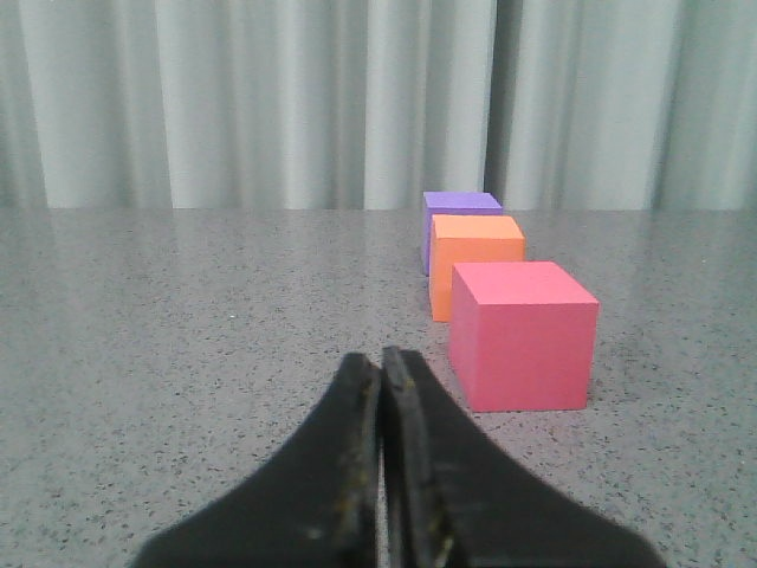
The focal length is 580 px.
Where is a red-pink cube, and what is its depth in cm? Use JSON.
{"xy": [524, 318], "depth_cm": 28.5}
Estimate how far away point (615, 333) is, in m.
0.392
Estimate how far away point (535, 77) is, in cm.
67.8
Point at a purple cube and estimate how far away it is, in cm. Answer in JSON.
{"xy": [438, 201], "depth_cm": 49.1}
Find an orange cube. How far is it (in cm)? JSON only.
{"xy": [461, 237], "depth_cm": 38.6}
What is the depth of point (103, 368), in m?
0.339
